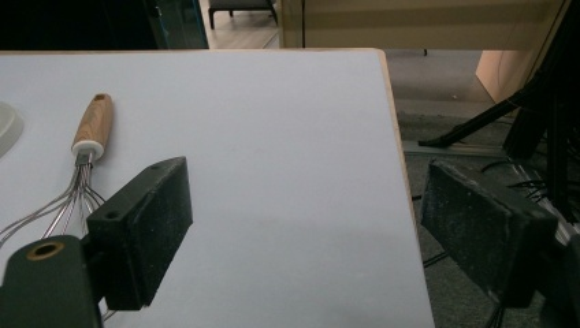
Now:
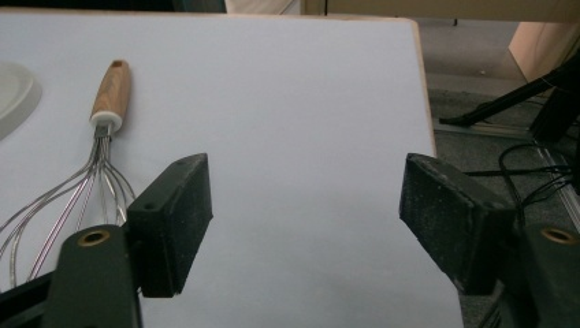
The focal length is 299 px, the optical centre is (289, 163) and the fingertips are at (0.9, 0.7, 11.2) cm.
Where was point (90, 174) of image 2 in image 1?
[71, 198]
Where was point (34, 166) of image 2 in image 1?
[13, 194]
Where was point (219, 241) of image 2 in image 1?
[198, 255]
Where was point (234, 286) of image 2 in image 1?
[213, 299]
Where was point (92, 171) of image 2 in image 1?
[72, 196]
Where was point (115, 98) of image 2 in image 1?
[97, 128]
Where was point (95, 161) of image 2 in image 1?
[75, 187]
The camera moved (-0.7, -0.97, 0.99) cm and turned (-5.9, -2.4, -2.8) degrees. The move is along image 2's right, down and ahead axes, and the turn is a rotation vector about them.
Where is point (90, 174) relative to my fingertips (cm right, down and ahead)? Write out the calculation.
Match in image 1: (71, 198)
Lens distortion: small, but the point shifts too little to triangulate reliably
Depth: about 18.3 cm
Right of the camera = (x - centre x) * depth / focal length = (90 - 289) * 18.3 / 299 = -12.2 cm
Down from the camera = (y - centre y) * depth / focal length = (174 - 163) * 18.3 / 299 = 0.7 cm
From the fingertips = (right, down, depth) - fingertips = (-12.2, 0.7, 18.3) - (0.9, 0.7, 11.2) = (-13.1, 0.0, 7.1) cm
Between the fingers? no
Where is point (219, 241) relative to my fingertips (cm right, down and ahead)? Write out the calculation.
Match in image 1: (198, 255)
Lens distortion: small
With the camera's turn undone = (198, 255) rotated by (5.9, 2.4, 2.8) degrees = (210, 217)
Disparity in y = 217 - 241 = -24 px
Pixels from centre = 217 - 163 = 54 px
Depth = (focal length * move down - pixels from centre * move ahead) / disparity = (299 * (-0.97) - 54 * 0.99) / (-24) = (-290.03 - 53.46) / (-24) = -343.49 / (-24) = 14.3 cm
Right of the camera = (x - centre x) * depth / focal length = (219 - 289) * 14.3 / 299 = -3.3 cm
Down from the camera = (y - centre y) * depth / focal length = (241 - 163) * 14.3 / 299 = 3.7 cm
From the fingertips = (right, down, depth) - fingertips = (-3.3, 3.7, 14.3) - (0.9, 0.7, 11.2) = (-4.2, 3.0, 3.1) cm
Between the fingers? no
